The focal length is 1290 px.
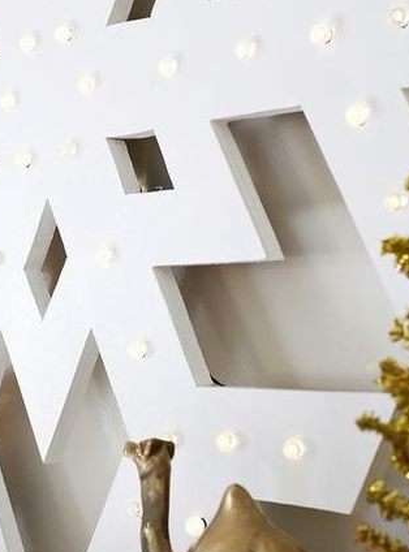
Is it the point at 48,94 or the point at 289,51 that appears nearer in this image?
the point at 289,51

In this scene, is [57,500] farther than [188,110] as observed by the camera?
Yes

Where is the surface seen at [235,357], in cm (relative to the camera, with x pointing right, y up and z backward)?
(3, -8, -123)

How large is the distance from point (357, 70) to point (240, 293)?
0.27 m

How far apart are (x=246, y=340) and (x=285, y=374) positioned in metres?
0.06

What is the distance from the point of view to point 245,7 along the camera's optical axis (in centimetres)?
111

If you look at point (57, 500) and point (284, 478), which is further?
point (57, 500)

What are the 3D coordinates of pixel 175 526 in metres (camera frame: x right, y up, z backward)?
(-0.03, -0.22, -1.19)

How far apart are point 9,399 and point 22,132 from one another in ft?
1.04

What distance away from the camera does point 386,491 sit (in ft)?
2.86

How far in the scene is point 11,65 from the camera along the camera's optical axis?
4.44ft

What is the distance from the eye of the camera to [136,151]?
51.0 inches

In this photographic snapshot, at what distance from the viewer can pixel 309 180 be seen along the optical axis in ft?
3.78

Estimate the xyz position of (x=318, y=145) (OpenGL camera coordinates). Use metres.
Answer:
(0.10, 0.11, -1.13)

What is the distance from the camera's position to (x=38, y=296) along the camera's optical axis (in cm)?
135

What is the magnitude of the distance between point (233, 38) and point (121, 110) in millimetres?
155

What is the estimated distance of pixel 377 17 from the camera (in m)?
1.02

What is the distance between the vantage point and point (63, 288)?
4.27 feet

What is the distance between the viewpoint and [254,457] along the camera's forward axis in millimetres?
1126

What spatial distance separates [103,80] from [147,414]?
0.32m

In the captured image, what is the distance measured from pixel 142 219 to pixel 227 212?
0.11 m
